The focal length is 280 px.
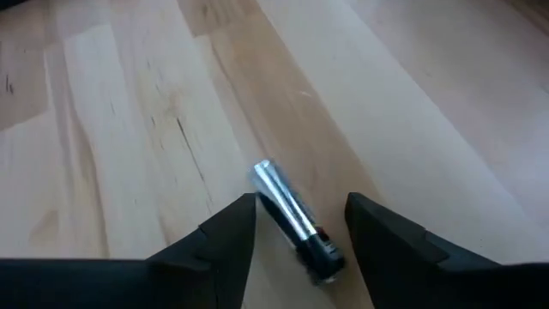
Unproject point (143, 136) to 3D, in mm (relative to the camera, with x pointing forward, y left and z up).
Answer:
(112, 54, 8)

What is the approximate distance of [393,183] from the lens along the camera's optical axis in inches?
3.84

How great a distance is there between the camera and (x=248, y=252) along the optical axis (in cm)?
8.8

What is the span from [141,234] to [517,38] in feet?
0.55

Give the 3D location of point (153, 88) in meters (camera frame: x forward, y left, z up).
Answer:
(0.121, 0.054, 0.030)

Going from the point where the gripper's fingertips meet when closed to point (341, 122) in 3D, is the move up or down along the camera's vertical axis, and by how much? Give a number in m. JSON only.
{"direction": "up", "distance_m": 0.033}

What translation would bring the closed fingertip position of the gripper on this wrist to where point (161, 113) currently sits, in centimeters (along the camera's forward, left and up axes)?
(0.6, 5.8, 3.7)

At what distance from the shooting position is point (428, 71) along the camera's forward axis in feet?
0.37

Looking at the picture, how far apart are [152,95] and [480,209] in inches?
5.22

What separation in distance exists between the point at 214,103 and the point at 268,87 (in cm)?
2.3

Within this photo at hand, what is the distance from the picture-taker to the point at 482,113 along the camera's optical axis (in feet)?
0.34

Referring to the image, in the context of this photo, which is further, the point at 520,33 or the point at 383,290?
the point at 520,33

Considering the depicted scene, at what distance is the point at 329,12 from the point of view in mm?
129

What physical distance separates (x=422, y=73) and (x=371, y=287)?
8.5cm

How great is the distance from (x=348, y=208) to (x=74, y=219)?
0.10 m

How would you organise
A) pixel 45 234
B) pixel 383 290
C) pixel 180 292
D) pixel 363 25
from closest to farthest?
1. pixel 180 292
2. pixel 383 290
3. pixel 45 234
4. pixel 363 25

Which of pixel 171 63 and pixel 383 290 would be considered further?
pixel 171 63

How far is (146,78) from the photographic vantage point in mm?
123

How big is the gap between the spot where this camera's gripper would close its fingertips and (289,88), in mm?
48

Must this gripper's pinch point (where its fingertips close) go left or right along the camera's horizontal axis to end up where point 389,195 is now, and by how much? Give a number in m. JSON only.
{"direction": "right", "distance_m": 0.029}

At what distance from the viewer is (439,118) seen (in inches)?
4.14

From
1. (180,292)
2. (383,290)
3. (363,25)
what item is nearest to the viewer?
(180,292)

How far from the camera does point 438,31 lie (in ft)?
0.39

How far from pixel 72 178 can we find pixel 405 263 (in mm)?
120

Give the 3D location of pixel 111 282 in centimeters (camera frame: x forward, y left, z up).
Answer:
(3.5, 2.1, -1.6)

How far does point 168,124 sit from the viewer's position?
0.11m

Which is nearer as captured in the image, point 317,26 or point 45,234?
point 45,234
